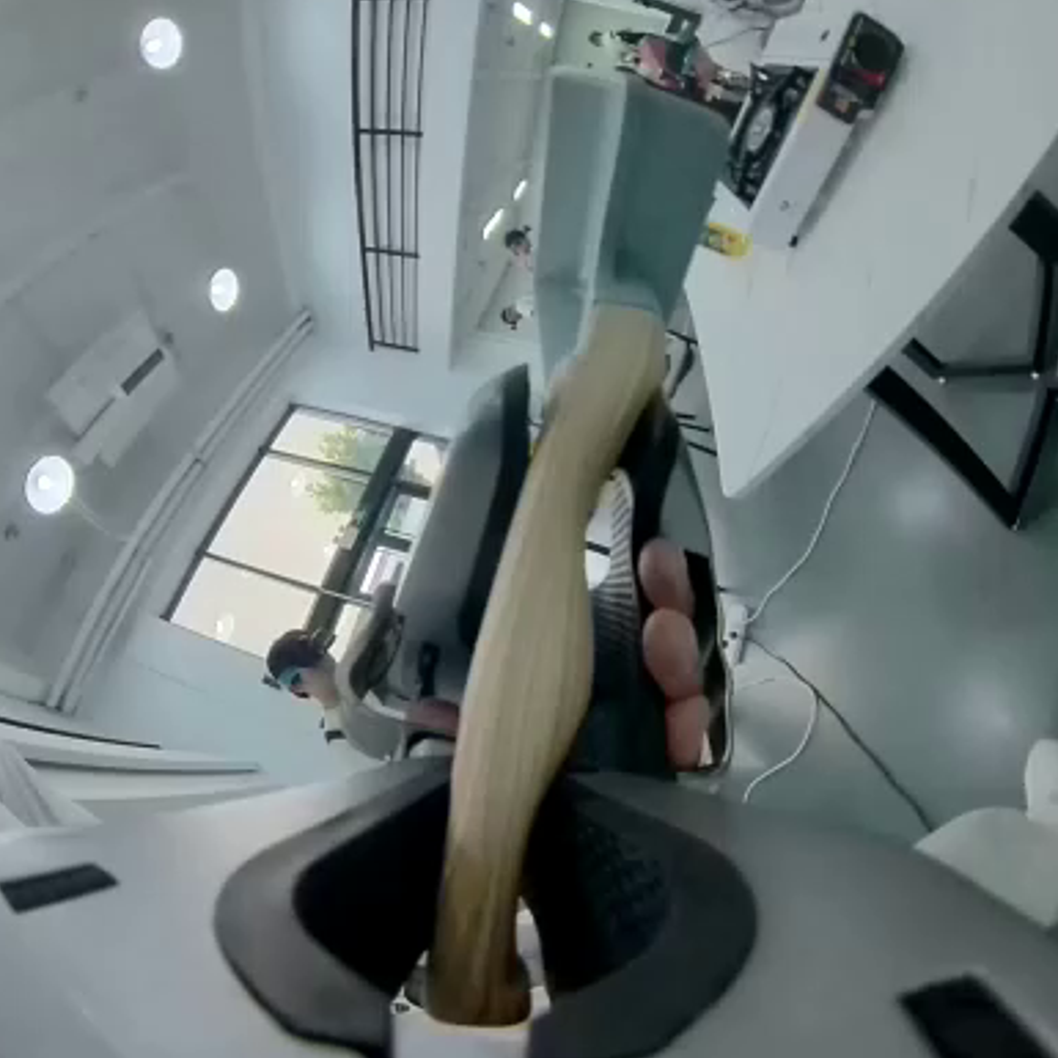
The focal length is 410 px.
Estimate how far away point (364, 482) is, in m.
5.297
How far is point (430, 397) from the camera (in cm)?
588.3
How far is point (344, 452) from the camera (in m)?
5.472
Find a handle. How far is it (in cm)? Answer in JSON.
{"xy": [529, 682], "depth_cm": 8.5}
